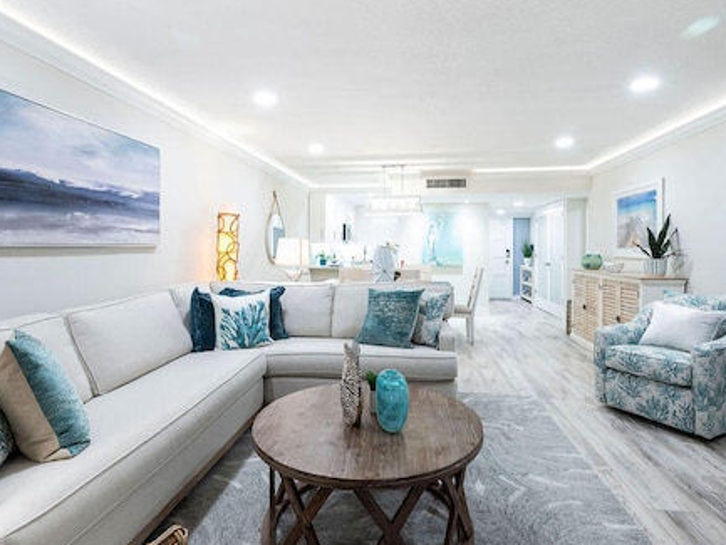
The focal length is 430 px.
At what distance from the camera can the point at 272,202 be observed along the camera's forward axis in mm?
6081

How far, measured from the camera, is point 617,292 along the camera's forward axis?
4416mm

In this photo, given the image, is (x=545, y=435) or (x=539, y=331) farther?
(x=539, y=331)

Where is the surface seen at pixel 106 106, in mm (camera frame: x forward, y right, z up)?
(2946, -1773, 1156)

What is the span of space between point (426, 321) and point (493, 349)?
241 centimetres

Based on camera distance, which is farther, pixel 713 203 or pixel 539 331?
pixel 539 331

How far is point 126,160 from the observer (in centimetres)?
309

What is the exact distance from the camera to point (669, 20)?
213cm

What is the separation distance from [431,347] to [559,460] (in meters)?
1.09

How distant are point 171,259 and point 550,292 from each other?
22.9 ft

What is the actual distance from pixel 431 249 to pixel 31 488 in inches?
294

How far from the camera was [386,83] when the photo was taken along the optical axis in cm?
300

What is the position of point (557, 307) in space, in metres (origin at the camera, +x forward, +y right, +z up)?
(7.83, 3.55, -0.62)

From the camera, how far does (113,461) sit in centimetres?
159

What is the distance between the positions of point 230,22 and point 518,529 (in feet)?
9.36

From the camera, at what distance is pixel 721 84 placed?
9.79 feet

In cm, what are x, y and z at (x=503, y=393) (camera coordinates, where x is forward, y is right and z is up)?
(379, 123, -104)

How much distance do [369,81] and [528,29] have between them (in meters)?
1.12

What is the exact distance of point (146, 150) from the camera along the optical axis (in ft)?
10.9

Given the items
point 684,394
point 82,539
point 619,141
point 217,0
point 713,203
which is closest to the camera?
point 82,539

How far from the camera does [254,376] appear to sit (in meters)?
2.88

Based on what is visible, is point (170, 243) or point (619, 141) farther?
point (619, 141)

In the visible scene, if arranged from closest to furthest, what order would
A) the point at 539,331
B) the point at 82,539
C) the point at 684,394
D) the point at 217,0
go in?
the point at 82,539 < the point at 217,0 < the point at 684,394 < the point at 539,331
